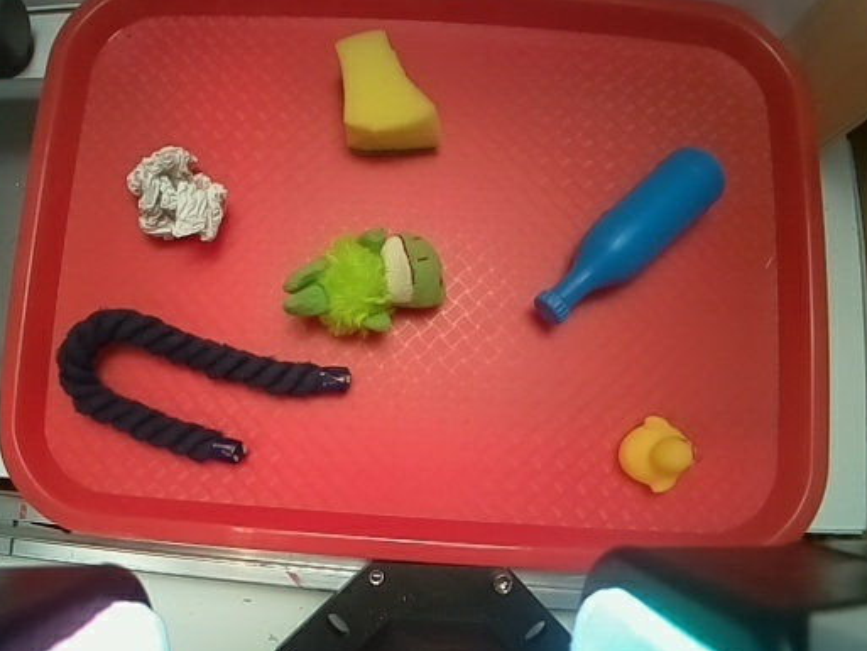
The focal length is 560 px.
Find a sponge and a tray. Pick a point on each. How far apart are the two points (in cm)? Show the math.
Sponge: at (386, 95), depth ≈ 26.9 cm
Tray: at (783, 205), depth ≈ 28.0 cm
Gap across the image ≈ 21.9 cm
Depth gap = 28.0 − 26.9 = 1.1 cm
Straight-line distance = √(gap across the image² + depth gap²) = √(21.9² + 1.1²) = 21.9 cm
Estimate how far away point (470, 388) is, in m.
0.281
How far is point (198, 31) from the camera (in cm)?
30.4
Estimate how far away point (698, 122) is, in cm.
28.9
